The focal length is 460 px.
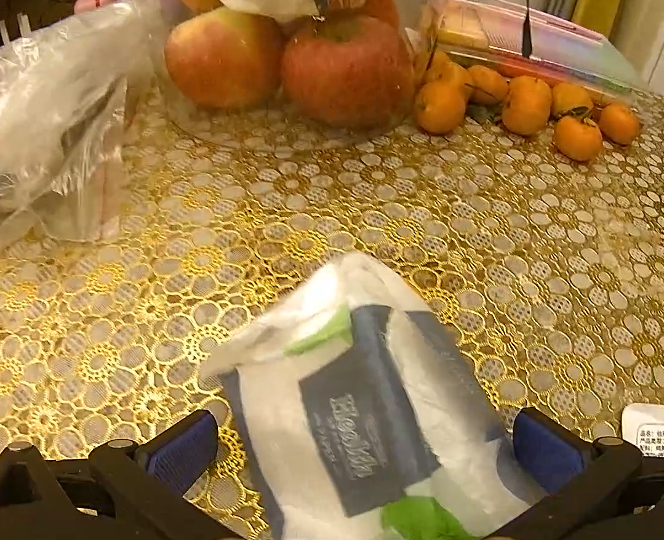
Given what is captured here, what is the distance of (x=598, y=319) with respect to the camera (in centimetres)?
19.1

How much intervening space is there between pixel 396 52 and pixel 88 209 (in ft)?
0.640

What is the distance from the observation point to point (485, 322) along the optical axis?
0.189 m

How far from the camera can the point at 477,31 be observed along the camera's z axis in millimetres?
314

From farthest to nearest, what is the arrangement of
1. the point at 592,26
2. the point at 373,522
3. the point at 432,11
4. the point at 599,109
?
the point at 592,26 > the point at 599,109 > the point at 432,11 > the point at 373,522

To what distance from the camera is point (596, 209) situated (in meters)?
0.247

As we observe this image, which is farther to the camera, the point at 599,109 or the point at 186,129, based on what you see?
the point at 599,109

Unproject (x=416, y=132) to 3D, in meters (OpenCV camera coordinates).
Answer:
(0.053, -0.089, 0.286)

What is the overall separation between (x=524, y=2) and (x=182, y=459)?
152.5cm

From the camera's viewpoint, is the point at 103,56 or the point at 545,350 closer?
the point at 545,350

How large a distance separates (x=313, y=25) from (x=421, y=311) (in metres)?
0.192

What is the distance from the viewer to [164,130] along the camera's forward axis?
282 mm

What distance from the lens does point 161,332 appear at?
0.593ft

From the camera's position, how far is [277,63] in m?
0.257

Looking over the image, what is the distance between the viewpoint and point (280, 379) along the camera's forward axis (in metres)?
0.133

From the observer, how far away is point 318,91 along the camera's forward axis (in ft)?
0.826

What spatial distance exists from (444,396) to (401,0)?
0.815 feet

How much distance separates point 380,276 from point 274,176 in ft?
0.431

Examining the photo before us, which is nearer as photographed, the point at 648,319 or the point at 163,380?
the point at 163,380

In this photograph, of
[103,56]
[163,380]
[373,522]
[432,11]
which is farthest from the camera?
[432,11]

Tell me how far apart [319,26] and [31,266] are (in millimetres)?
204

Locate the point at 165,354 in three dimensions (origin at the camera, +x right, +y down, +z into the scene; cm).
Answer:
(-6.7, 3.3, 17.4)

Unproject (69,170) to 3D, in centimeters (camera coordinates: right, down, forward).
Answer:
(-13.7, -5.3, 20.9)
